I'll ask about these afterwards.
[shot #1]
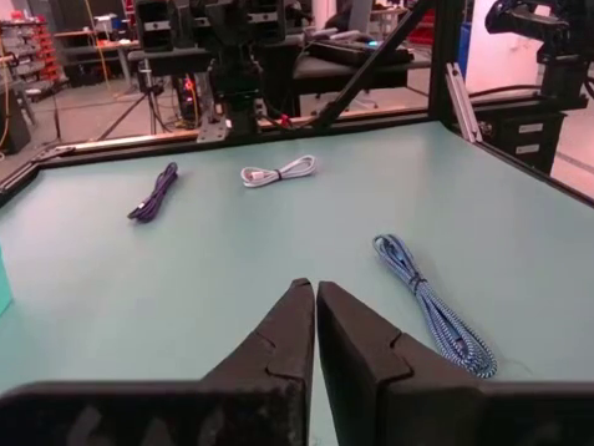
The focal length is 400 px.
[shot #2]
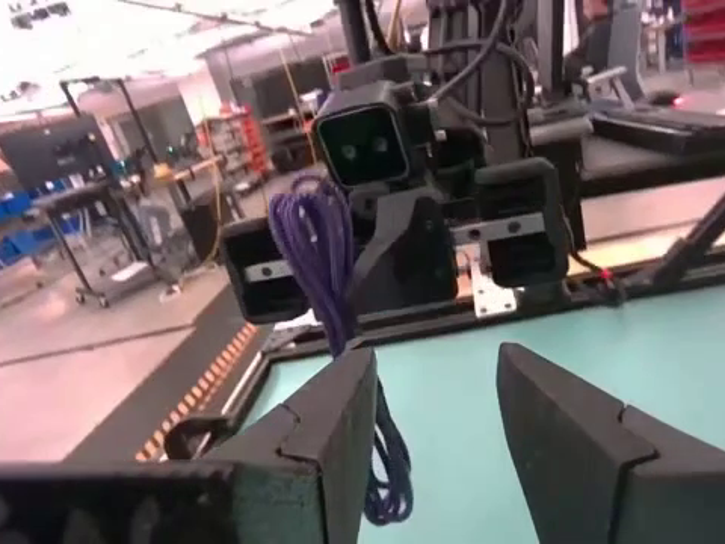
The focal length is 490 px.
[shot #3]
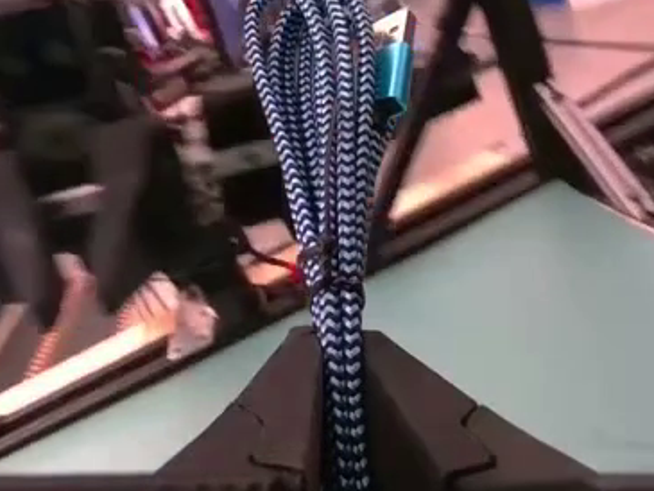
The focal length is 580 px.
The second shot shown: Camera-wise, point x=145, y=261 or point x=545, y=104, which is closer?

point x=545, y=104

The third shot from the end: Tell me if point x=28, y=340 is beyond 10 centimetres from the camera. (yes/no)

yes

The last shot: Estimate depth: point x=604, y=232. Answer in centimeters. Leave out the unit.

50.1

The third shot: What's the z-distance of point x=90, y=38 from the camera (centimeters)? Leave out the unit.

22.0

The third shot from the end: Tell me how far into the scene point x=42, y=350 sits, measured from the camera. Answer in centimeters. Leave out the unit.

32.5

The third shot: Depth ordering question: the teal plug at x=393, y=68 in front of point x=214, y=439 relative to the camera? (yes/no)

no

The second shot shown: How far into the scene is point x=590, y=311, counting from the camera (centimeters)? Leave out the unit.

55.6

